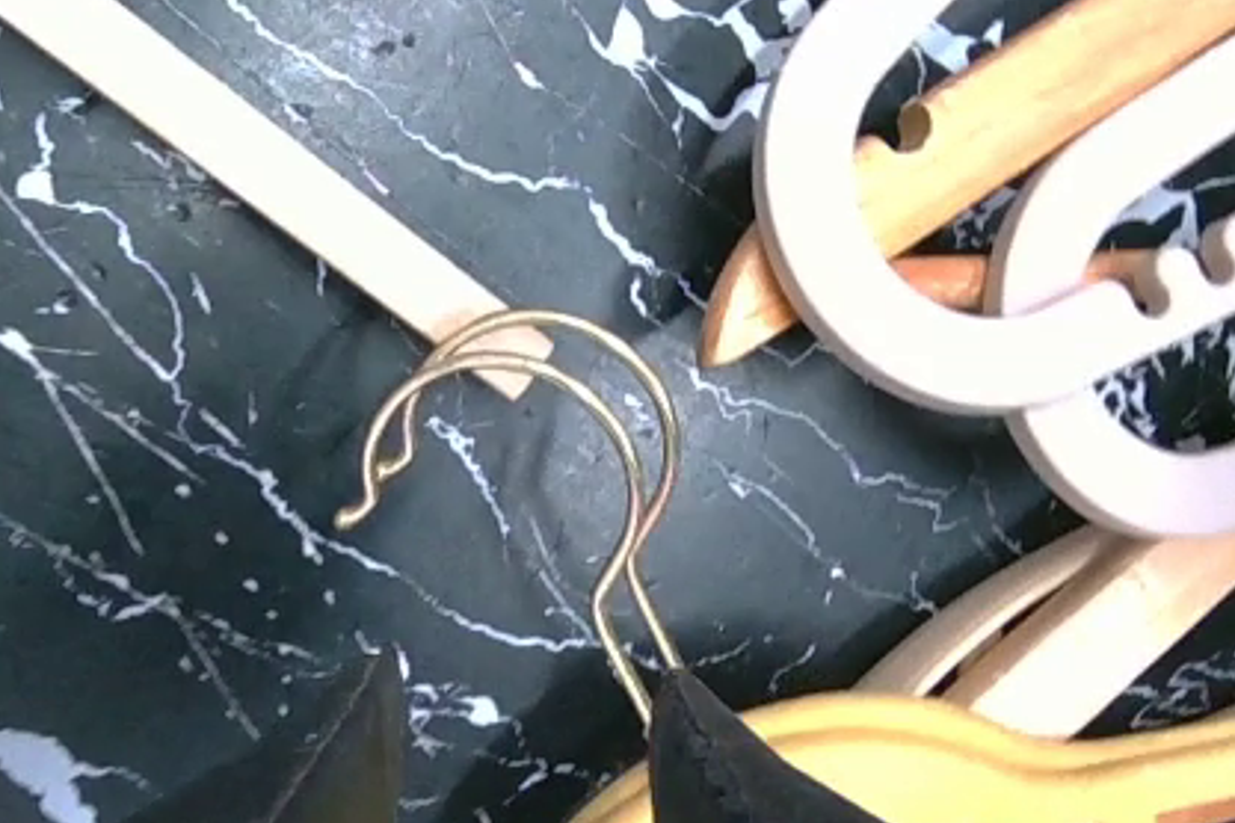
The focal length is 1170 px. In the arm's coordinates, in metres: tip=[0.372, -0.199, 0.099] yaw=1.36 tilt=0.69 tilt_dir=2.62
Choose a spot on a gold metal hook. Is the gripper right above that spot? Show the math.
Gold metal hook: at (380, 472)
Going straight down, the gripper lands at: (422, 549)
Gap right in the picture ≈ -0.009 m
Gap up in the picture ≈ 0.017 m
Picture right, in the arm's axes = (cos(yaw), sin(yaw)) = (cos(1.36), sin(1.36)) = (0.209, 0.978)
Picture up, in the arm's axes = (-sin(yaw), cos(yaw)) = (-0.978, 0.209)
Move = gap right * picture right + gap up * picture up = -0.009 * (0.209, 0.978) + 0.017 * (-0.978, 0.209) = (-0.019, -0.005) m
New position = tip + move = (0.372, -0.199) + (-0.019, -0.005) = (0.353, -0.204) m
Length of the move = sqrt((-0.019)^2 + (-0.005)^2) = 0.01965 m
Lined up (within 0.02 m)? 0.01965 < 0.02, so yes
